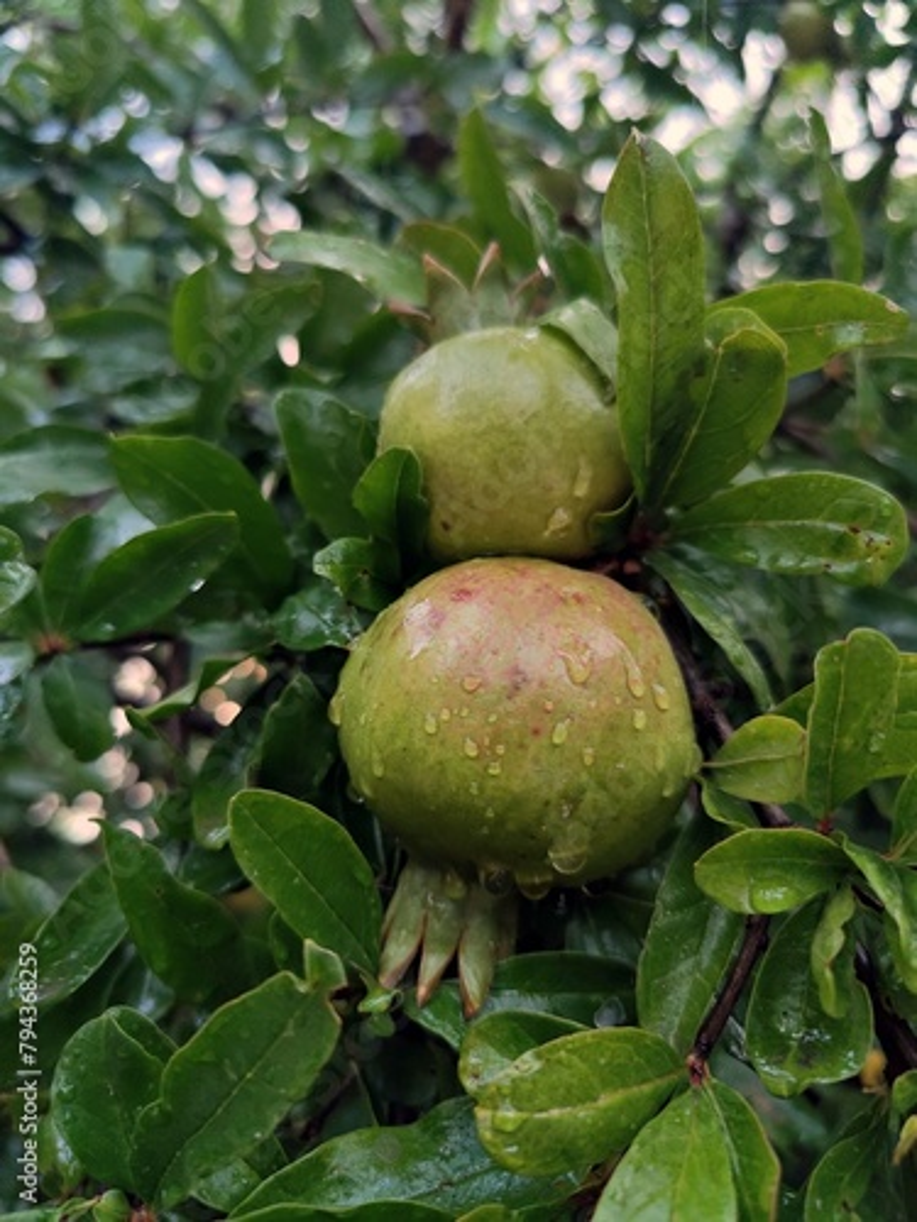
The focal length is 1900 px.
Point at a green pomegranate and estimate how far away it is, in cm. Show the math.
Location: (514, 739)
Edge pixels: (397, 978), (583, 573)
Size in pixels = sqrt((583 - 397)^2 + (978 - 573)^2) = 446 px
True size: about 7.1 cm
Distance = focal length * true size / size in pixels = 1900 * 7.1 / 446 = 30.2 cm
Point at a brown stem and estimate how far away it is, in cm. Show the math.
Location: (727, 995)
Edge pixels: (693, 1081), (766, 917)
Size in pixels = sqrt((766 - 693)^2 + (1081 - 917)^2) = 180 px
True size: about 2.8 cm
Distance = focal length * true size / size in pixels = 1900 * 2.8 / 180 = 29.6 cm
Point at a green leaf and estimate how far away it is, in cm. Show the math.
Location: (656, 304)
Edge pixels: (646, 138), (656, 499)
Size in pixels = sqrt((656 - 646)^2 + (499 - 138)^2) = 361 px
True size: about 6.0 cm
Distance = focal length * true size / size in pixels = 1900 * 6.0 / 361 = 31.6 cm
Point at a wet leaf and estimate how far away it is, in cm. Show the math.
Location: (575, 1098)
Edge pixels: (482, 1140), (678, 1057)
Size in pixels = sqrt((678 - 482)^2 + (1140 - 1057)^2) = 213 px
True size: about 3.1 cm
Distance = focal length * true size / size in pixels = 1900 * 3.1 / 213 = 27.7 cm
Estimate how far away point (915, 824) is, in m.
0.292
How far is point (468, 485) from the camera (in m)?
0.331
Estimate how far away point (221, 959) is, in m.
0.331
